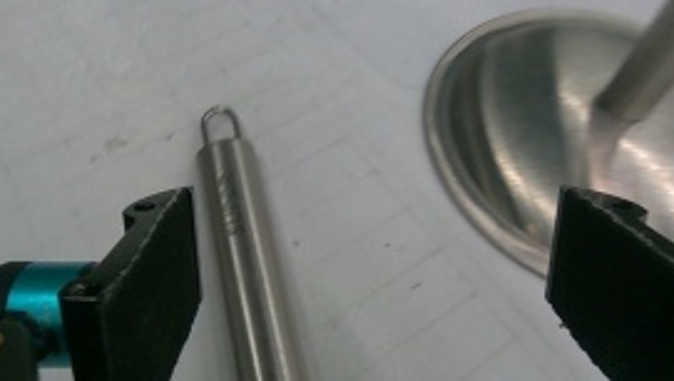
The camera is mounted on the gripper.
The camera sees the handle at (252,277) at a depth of 6.8 in.
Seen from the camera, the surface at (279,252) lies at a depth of 7.5 in.
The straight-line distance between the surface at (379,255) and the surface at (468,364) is 1.8 in.
